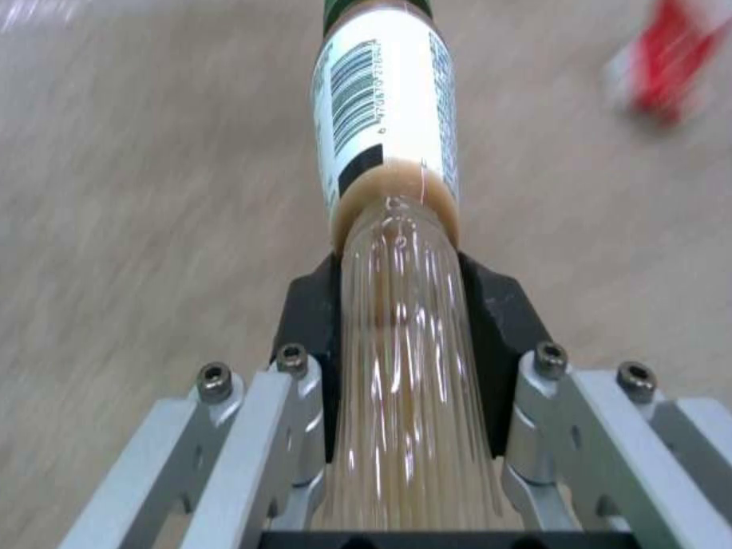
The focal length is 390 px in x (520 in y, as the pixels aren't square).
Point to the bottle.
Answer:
[394,231]

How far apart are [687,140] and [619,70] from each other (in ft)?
0.295

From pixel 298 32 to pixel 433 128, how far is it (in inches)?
13.69

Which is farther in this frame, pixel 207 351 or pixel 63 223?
pixel 63 223

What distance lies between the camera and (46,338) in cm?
24.7

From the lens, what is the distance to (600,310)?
0.865ft

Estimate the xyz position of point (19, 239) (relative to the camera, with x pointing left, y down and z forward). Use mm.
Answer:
(258, -19, 285)

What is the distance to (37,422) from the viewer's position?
0.725 ft

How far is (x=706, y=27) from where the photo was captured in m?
0.325

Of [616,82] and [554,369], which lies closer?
[554,369]

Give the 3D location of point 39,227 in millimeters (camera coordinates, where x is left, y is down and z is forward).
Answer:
(248, -27, 291)

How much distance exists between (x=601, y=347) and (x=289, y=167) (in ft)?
0.822

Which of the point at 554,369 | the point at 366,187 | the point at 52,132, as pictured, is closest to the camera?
the point at 554,369

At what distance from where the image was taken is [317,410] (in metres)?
0.087

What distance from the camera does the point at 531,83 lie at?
0.390 m

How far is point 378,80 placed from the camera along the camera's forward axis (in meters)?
0.135

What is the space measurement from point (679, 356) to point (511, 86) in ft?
0.765

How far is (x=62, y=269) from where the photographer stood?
0.899 feet
